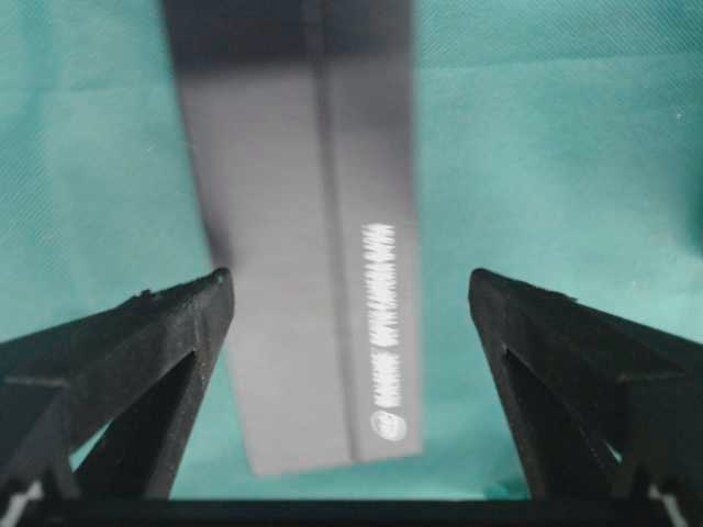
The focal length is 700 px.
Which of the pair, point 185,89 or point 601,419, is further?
point 185,89

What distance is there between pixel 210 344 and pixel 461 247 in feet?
0.475

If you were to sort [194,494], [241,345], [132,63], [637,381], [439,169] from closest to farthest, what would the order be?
[637,381] < [241,345] < [132,63] < [439,169] < [194,494]

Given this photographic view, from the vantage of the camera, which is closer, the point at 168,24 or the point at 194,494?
the point at 168,24

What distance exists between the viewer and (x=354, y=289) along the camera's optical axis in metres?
0.170

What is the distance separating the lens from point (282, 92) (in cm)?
14.7

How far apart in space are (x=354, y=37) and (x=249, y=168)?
0.119 feet

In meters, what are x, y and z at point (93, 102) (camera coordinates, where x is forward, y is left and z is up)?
(0.221, 0.078, 0.049)

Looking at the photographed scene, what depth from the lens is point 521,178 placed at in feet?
0.847

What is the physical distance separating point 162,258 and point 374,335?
11.1 cm

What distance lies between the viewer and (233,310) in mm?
167

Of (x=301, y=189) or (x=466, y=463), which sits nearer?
(x=301, y=189)

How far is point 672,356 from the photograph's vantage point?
0.333ft

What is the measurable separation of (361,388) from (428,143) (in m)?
0.100

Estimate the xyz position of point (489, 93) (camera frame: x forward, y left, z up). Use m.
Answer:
(0.238, -0.051, 0.056)

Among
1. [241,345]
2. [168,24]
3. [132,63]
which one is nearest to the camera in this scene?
[168,24]

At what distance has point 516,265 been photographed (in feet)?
0.920

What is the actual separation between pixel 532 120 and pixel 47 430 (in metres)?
0.201

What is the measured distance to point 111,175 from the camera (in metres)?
0.236

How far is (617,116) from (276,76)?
0.504 feet

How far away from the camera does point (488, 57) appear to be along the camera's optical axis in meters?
0.231

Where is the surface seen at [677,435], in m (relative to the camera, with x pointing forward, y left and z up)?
(0.087, -0.042, -0.022)

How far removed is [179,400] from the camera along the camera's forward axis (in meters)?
0.136
